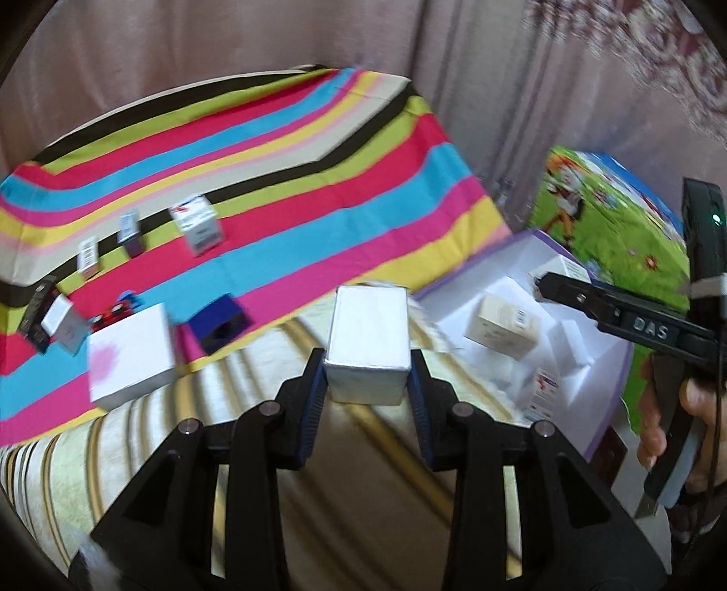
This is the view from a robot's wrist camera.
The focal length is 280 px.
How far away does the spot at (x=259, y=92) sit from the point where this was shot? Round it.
50 centimetres
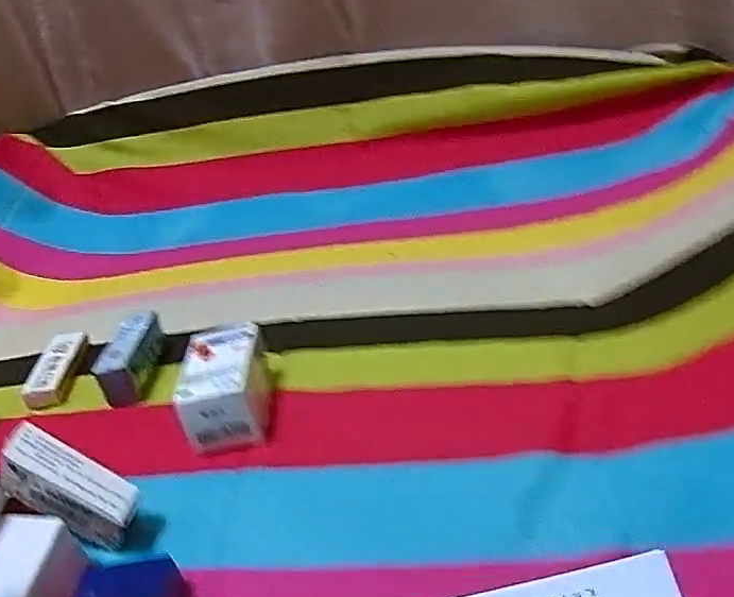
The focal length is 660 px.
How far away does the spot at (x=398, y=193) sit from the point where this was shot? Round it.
63 centimetres
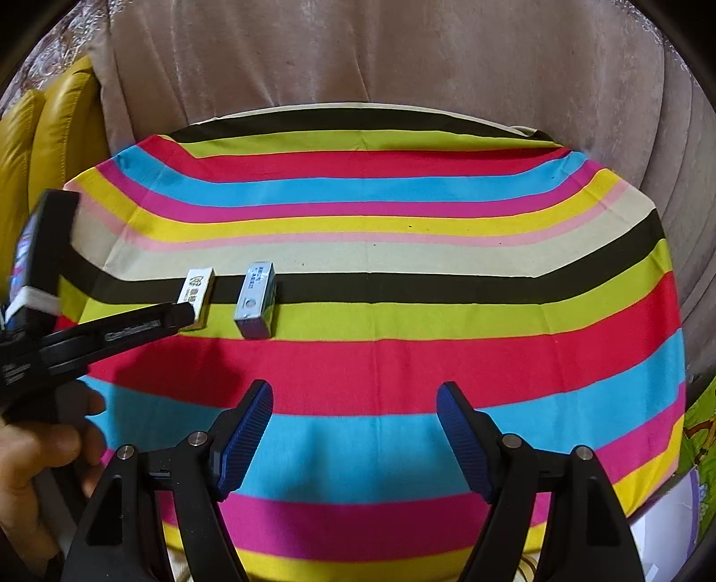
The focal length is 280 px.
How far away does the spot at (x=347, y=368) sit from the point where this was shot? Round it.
21 centimetres
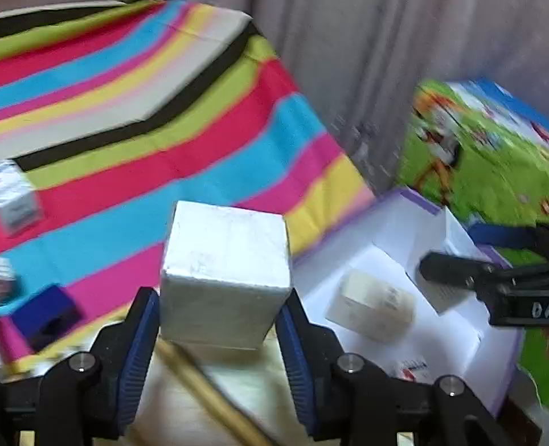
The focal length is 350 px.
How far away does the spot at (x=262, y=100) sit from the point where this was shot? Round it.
45 centimetres
